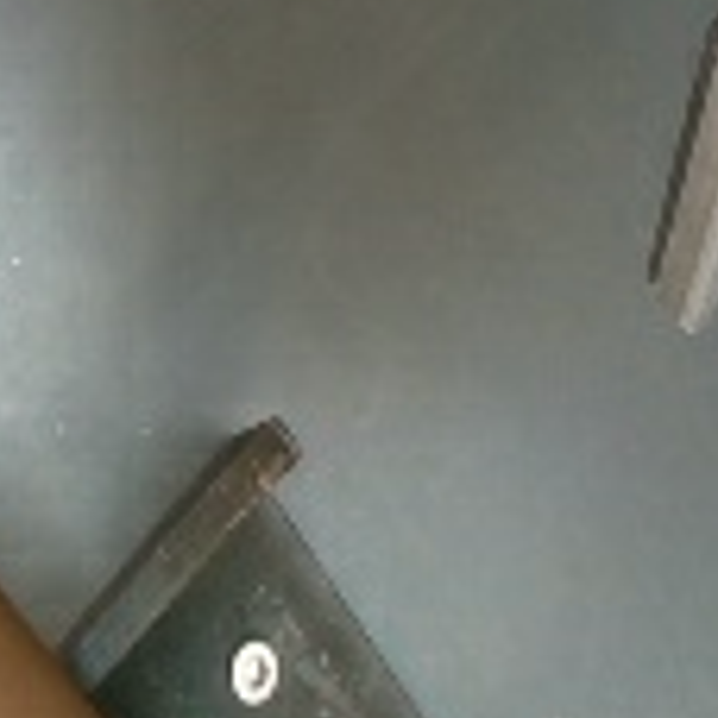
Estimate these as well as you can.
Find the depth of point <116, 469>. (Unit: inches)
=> 9.0 inches
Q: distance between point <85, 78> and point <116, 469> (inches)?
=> 2.7 inches
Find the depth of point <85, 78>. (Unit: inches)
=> 9.1 inches
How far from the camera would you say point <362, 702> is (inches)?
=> 9.1 inches
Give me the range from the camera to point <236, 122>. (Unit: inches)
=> 9.4 inches
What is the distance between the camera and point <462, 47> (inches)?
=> 10.0 inches
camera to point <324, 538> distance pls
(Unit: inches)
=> 9.4 inches
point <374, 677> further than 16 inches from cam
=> no
